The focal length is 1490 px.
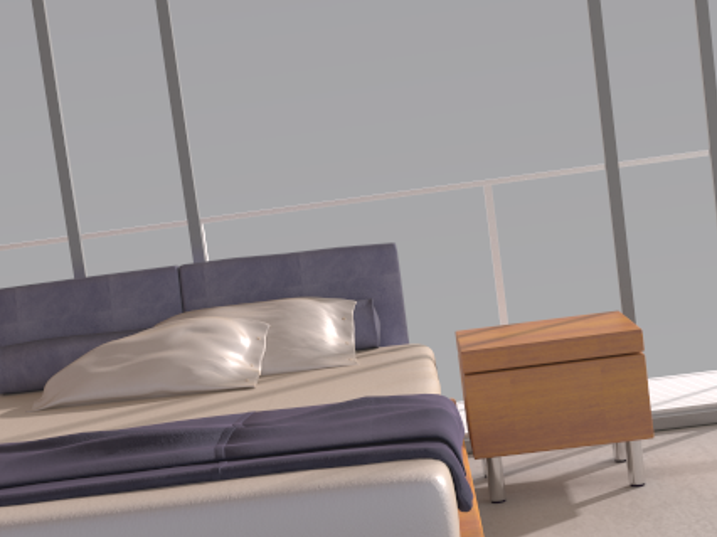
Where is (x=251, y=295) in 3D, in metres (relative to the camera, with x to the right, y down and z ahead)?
(-0.41, 0.10, 5.68)

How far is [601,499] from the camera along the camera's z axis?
17.0 ft

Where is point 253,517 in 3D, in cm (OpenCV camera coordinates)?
(-24, 57, 340)

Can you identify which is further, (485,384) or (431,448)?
(485,384)

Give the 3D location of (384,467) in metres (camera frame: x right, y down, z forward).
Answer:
(0.06, 0.47, 3.52)

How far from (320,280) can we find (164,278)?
0.60 meters

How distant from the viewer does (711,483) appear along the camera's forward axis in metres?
5.19

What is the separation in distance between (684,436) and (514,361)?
3.76 feet

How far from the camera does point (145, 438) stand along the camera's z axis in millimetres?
3924

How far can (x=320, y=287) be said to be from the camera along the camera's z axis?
5.67 metres

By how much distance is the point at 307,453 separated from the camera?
3.71 metres

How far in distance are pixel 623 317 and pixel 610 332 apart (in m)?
0.35

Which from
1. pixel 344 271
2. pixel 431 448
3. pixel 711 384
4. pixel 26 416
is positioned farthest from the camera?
pixel 711 384

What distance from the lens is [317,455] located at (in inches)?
142

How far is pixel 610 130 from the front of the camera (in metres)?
6.03

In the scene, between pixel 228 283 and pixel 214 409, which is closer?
pixel 214 409

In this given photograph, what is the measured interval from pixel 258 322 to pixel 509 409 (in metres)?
0.94

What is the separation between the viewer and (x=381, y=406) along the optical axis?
4.08 meters

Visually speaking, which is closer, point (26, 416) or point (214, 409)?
point (214, 409)

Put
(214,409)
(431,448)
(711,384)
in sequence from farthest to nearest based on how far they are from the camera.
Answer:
(711,384) > (214,409) > (431,448)

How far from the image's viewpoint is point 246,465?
3601mm

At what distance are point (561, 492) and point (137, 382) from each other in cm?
156

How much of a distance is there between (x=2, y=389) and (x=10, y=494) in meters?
1.97
